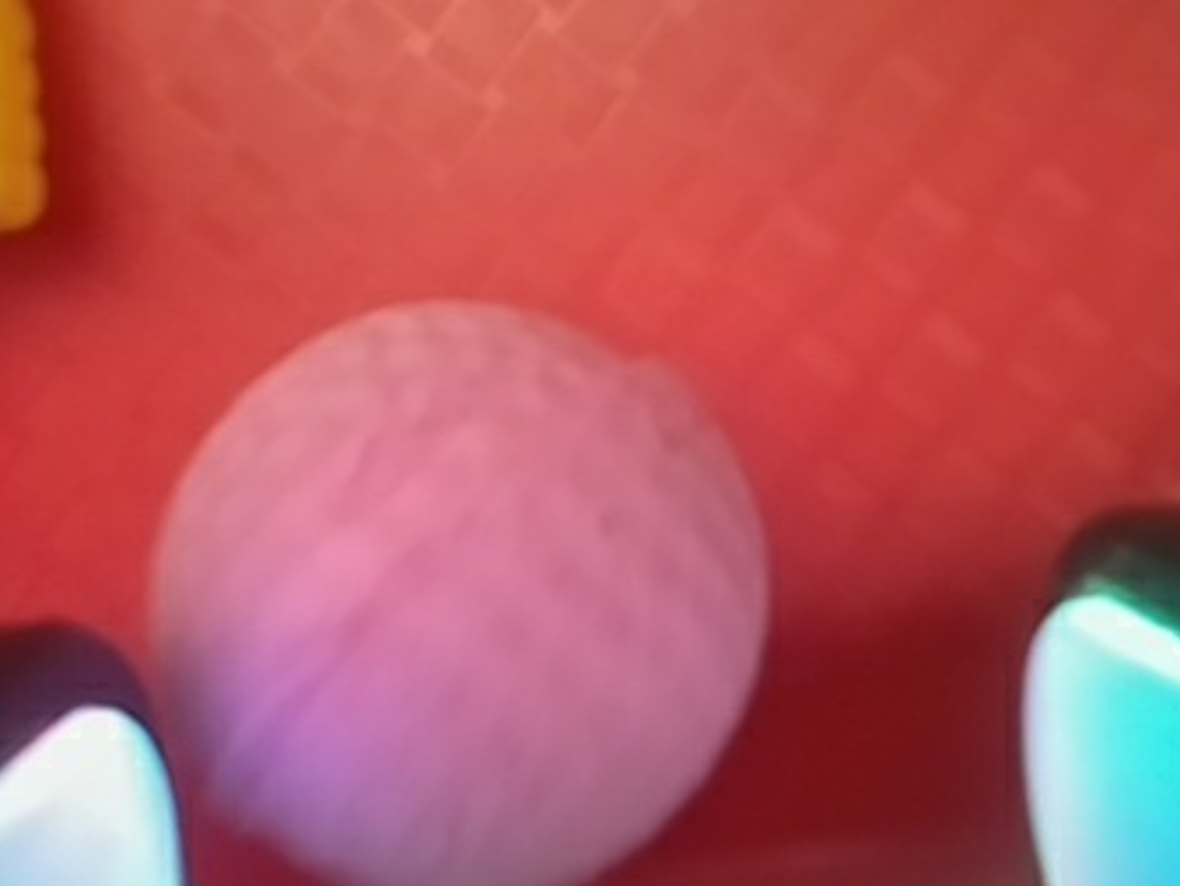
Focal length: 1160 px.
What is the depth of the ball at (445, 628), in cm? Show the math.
Real size ≈ 3.8 cm
Opposite edges: (323, 875), (589, 342)
Apparent size = √((589 − 323)² + (875 − 342)²) = 596 px
Depth = focal length × real size ÷ apparent size = 1160 × 3.8 ÷ 596 = 7.4 cm
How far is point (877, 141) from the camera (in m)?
0.103
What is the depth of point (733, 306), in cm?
10.2
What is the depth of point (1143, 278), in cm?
10.4
